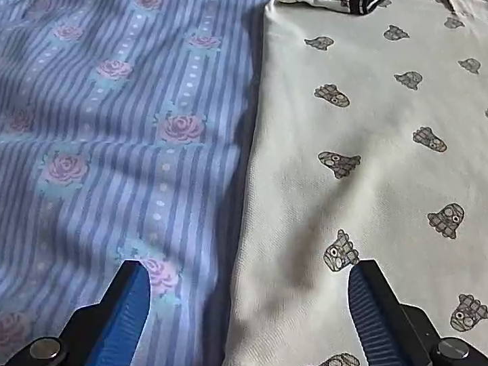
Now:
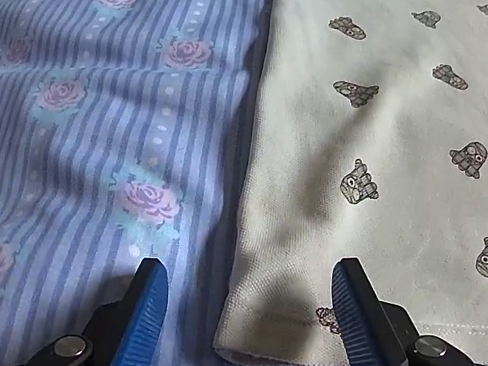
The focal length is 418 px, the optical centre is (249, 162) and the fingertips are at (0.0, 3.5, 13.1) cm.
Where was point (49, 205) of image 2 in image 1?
[60, 276]
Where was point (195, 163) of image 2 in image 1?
[192, 236]
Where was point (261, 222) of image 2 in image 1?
[253, 292]
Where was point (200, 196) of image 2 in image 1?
[197, 269]
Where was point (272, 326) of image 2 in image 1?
out of view
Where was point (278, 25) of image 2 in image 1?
[266, 98]
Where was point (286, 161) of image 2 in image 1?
[274, 234]
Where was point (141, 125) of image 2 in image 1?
[141, 200]
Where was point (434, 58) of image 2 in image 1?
[415, 121]
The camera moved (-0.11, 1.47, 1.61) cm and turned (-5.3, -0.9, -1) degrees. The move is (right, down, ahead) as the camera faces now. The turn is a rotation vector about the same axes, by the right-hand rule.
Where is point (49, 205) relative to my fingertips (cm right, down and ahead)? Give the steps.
Match in image 1: (60, 276)
Lens distortion: too large to triangulate
Depth by eye ~ 13.9 cm
Right of the camera ~ -7.3 cm
Down from the camera ~ 1.6 cm
From the fingertips = (right, down, depth) - fingertips = (-7.3, 1.6, 13.9) - (0.0, 3.5, 13.1) = (-7.3, -1.9, 0.8) cm
Between the fingers? no
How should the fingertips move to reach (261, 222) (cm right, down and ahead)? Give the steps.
Match in image 1: (253, 292)
Lens distortion: too large to triangulate
Depth by eye ~ 14.2 cm
Right of the camera = (x - centre x) * depth / focal length = (261 - 249) * 14.2 / 418 = 0.4 cm
Down from the camera = (y - centre y) * depth / focal length = (222 - 162) * 14.2 / 418 = 2.0 cm
From the fingertips = (right, down, depth) - fingertips = (0.4, 2.0, 14.2) - (0.0, 3.5, 13.1) = (0.4, -1.5, 1.1) cm
Between the fingers? maybe
